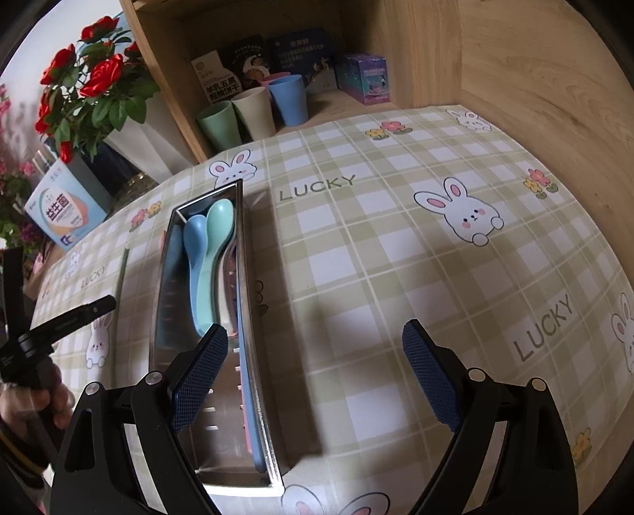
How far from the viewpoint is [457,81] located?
328mm

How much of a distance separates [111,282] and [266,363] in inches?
11.60

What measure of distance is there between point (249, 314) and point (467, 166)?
1.001 feet

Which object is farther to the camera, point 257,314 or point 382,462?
point 257,314

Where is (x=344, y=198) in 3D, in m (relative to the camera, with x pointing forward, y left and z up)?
(0.255, -0.034, 0.069)

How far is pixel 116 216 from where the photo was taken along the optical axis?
1.295 ft

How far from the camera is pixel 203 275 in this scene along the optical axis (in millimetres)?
191

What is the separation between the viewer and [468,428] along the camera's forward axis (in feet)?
0.146

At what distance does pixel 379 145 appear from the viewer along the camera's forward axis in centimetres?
30.9

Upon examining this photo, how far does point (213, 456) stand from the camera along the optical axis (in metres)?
0.134

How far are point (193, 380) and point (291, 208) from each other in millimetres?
215

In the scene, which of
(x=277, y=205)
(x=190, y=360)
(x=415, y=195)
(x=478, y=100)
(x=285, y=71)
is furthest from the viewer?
(x=285, y=71)

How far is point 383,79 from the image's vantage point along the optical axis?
405mm

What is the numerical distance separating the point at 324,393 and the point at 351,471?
0.061m

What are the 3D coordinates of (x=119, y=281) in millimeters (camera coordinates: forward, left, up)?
(272, 280, -26)

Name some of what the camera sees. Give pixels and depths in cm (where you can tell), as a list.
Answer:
- teal spoon (216, 238): 22.9 cm
- wooden shelf (515, 60)
- tray (167, 317): 18.4 cm
- blue spoon (194, 246): 24.7 cm

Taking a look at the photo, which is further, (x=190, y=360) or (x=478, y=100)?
(x=478, y=100)

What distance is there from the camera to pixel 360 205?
245 mm
